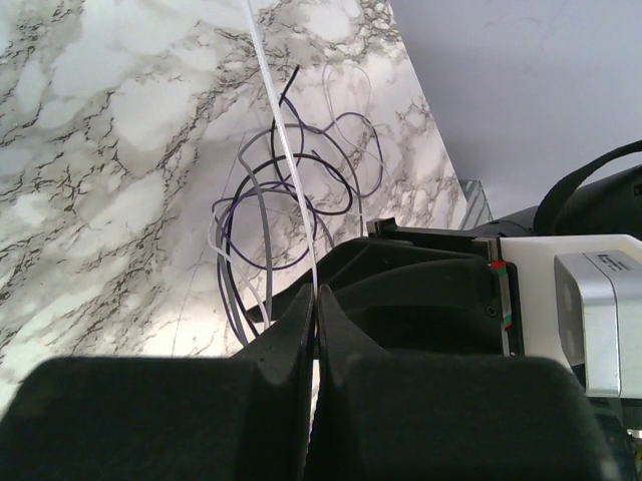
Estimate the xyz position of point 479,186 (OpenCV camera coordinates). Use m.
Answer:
(0.285, -0.099, 0.701)

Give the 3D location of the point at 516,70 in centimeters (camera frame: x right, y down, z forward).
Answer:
(28.3, -24.8, 56.3)

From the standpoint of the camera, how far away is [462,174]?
71.1 centimetres

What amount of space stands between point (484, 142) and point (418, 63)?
0.17 metres

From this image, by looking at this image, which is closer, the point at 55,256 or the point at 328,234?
the point at 55,256

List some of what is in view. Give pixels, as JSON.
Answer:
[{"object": "white zip tie", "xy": [290, 159]}]

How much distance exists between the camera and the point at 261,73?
333mm

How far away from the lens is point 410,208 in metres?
0.50

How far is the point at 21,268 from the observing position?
0.20m

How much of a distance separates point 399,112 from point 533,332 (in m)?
0.40

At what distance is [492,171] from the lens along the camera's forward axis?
683mm

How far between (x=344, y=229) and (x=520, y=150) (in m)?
0.41

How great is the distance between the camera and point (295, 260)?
34.4cm

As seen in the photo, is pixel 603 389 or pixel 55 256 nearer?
pixel 603 389

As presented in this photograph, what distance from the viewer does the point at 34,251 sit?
0.671ft

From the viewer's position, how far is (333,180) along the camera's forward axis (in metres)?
0.39

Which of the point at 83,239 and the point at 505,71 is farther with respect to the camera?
the point at 505,71

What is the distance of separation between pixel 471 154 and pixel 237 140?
50.0 cm
